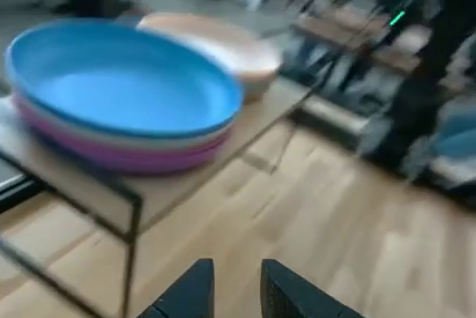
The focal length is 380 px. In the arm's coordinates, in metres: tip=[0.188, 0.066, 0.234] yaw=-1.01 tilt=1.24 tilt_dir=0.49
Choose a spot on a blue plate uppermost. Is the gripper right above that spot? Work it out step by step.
Blue plate uppermost: pixel (126, 81)
Spot straight below the gripper: below the image
Error right in the image ≈ -0.079 m
Error up in the image ≈ 0.288 m
Image right, in the arm's axes = (cos(yaw), sin(yaw)) = (cos(-1.01), sin(-1.01)) = (0.532, -0.847)
Image up, in the arm's axes = (-sin(yaw), cos(yaw)) = (0.847, 0.532)
Move = error right · image right + error up · image up = -0.079 · (0.532, -0.847) + 0.288 · (0.847, 0.532) = (0.202, 0.220) m
Target = tip + move = (0.188, 0.066) + (0.202, 0.220) = (0.390, 0.286) m
Length of the move = √(0.202² + 0.220²) = 0.299 m
Lined up (within 0.02 m)? 0.299 ≥ 0.02, so no
